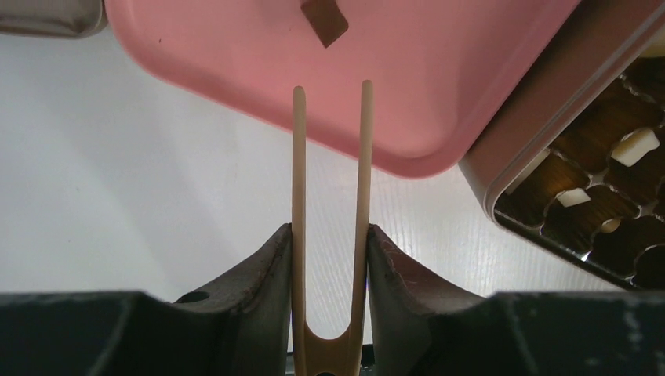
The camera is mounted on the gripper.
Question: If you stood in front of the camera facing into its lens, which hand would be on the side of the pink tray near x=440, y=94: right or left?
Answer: left

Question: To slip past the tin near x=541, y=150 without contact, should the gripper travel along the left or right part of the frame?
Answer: left

